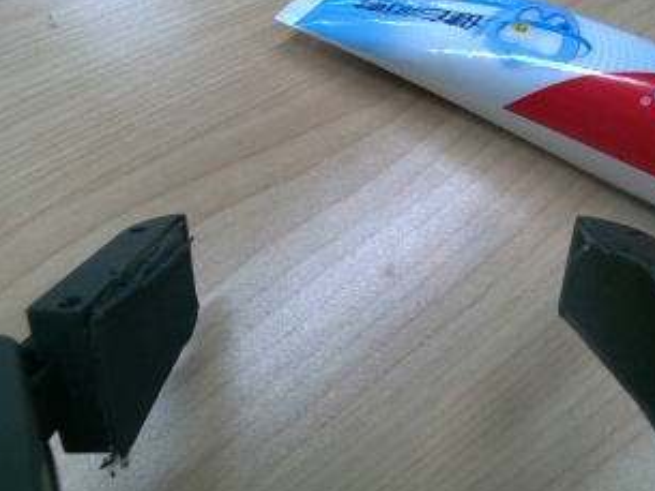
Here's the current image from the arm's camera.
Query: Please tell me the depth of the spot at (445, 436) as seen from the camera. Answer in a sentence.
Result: From where the picture was taken, the spot at (445, 436) is about 10.8 centimeters away.
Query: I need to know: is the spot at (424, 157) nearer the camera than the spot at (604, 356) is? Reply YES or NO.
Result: NO
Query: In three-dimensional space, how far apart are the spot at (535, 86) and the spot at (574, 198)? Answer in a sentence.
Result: The segment joining the spot at (535, 86) and the spot at (574, 198) has a length of 3.6 centimeters.
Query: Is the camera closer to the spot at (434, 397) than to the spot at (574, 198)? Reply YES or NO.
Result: YES
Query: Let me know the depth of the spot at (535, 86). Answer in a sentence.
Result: Measured from the camera, the spot at (535, 86) is 12.4 centimeters away.
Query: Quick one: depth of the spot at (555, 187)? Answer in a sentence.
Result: The picture puts the spot at (555, 187) at a depth of 13.8 centimeters.
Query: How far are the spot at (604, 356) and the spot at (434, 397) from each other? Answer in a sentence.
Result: The distance separating the spot at (604, 356) and the spot at (434, 397) is roughly 4.1 centimeters.
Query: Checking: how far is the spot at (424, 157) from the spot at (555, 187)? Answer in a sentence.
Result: The 3D distance between the spot at (424, 157) and the spot at (555, 187) comes to 4.1 centimeters.
